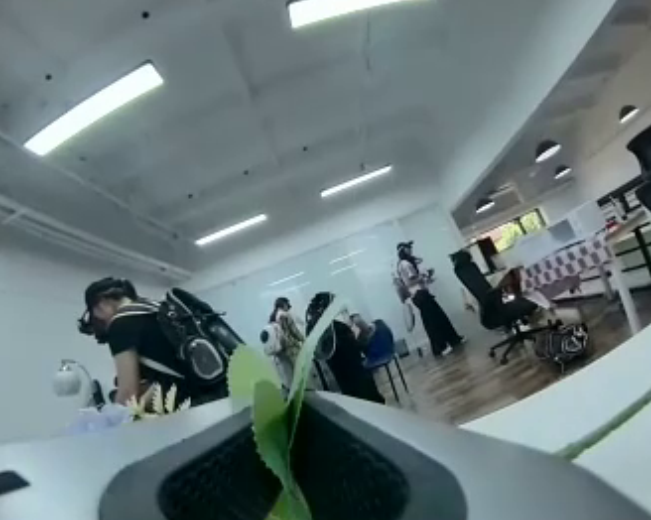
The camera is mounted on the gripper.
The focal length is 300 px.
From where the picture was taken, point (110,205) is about 12.2 ft away.
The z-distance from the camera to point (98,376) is 9.6 ft.
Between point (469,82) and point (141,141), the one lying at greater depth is point (469,82).
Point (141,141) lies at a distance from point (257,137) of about 5.1 ft.
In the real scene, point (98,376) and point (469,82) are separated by 20.1 ft, point to point.
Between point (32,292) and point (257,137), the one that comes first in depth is point (32,292).
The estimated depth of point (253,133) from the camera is 12.4 ft.
